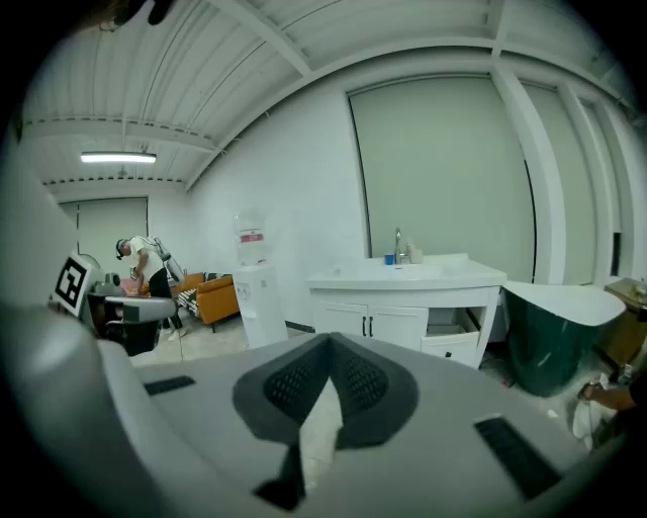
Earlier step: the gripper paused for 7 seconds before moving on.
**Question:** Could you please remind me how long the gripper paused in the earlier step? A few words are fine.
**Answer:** 7 seconds

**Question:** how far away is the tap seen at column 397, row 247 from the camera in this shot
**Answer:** around 0.99 m

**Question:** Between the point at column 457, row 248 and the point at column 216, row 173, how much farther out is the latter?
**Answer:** around 1.03 m

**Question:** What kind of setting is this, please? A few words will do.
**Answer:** An indoor room with white walls

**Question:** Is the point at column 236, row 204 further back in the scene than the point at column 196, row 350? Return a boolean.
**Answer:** true

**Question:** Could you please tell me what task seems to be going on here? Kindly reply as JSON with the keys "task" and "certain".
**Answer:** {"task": "unclear; the gripper does not appear to be handling any of the furnishings, while a person leans over in the background", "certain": false}

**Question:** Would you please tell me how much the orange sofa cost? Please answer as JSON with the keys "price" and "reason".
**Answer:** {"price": null, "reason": "The photo doesn't show what it cost, so I can't tell."}

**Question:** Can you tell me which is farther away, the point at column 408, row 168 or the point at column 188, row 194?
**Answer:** the point at column 188, row 194

